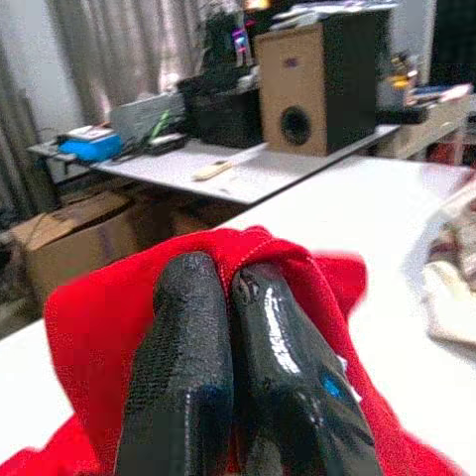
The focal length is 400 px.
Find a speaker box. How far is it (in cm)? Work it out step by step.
Pixel: (317, 68)
Endpoints: (315, 24), (326, 155)
Size in pixels = sqrt((326 - 315)^2 + (155 - 24)^2) = 131 px
Actual size: about 31.8 cm
Distance from the camera = focal length * actual size / size in pixels = 400 * 31.8 / 131 = 97.1 cm
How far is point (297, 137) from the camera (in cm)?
110.3
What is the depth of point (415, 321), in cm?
49.0
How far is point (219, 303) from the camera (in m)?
0.07
